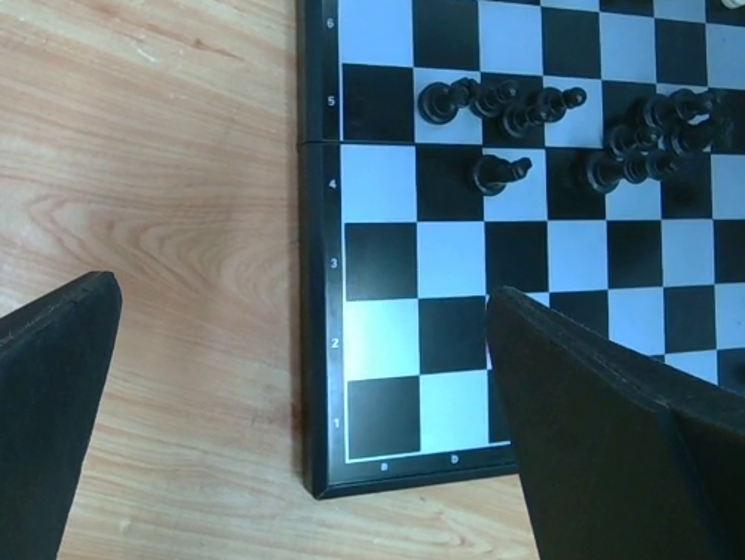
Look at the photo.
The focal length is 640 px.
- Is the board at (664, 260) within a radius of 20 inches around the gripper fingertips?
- yes
